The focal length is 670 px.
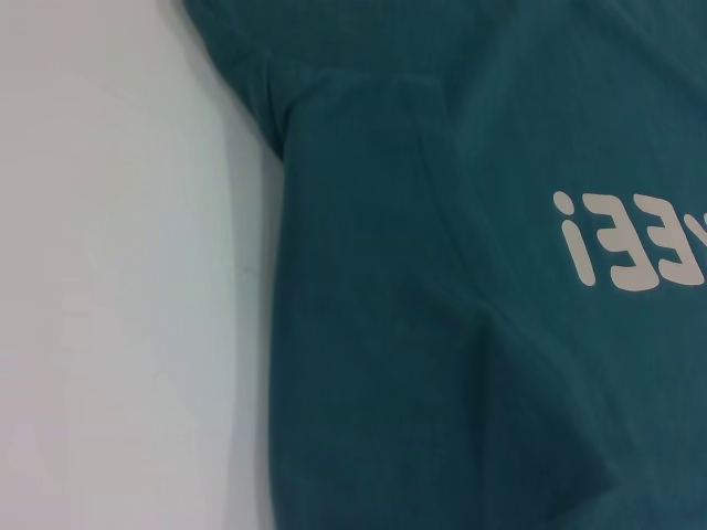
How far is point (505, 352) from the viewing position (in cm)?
24.8

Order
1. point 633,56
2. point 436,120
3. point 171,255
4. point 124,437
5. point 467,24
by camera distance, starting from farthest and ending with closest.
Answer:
point 633,56 → point 467,24 → point 436,120 → point 171,255 → point 124,437

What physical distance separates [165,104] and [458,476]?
0.169 metres

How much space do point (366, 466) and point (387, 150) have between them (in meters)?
0.123

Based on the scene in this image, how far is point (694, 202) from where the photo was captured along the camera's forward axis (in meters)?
0.383

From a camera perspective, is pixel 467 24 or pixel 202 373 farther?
pixel 467 24

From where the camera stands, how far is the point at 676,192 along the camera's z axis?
37.9cm

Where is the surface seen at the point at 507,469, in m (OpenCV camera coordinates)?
(0.055, 0.068, 0.229)

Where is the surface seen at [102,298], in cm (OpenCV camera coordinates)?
(-7.5, 0.9, 20.7)

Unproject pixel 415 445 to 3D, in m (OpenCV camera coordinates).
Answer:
(0.023, 0.058, 0.220)

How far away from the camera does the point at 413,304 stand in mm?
243

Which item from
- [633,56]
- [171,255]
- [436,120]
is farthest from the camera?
[633,56]

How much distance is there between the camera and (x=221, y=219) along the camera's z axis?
24.0 centimetres

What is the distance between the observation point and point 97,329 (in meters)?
0.202

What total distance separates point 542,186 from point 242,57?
0.155 m

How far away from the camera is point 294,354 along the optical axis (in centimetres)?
21.7

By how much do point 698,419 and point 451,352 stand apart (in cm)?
14.0

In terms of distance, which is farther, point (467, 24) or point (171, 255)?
point (467, 24)

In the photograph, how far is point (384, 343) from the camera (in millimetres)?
231

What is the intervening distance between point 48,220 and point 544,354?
17.8 centimetres

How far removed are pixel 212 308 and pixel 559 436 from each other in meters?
0.128

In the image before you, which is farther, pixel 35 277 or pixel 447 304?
pixel 447 304

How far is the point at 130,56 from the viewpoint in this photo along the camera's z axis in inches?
9.99
